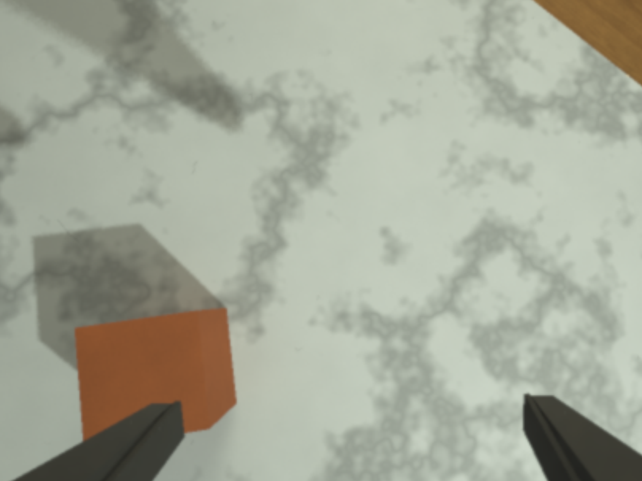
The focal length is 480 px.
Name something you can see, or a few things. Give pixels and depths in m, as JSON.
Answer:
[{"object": "cube", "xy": [156, 369], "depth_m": 0.189}]

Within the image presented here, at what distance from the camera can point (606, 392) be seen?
0.709 ft

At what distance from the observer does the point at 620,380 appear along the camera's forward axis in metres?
0.22

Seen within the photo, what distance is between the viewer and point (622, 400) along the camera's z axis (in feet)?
0.71

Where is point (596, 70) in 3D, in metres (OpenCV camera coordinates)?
(0.147, -0.090, 0.235)

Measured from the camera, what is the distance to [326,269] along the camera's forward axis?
232 millimetres

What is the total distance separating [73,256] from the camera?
241mm

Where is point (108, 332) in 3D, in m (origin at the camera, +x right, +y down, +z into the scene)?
(-0.075, 0.034, 0.191)

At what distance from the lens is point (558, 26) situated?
0.785 ft

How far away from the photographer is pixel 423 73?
241 mm

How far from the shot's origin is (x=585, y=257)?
0.22 m
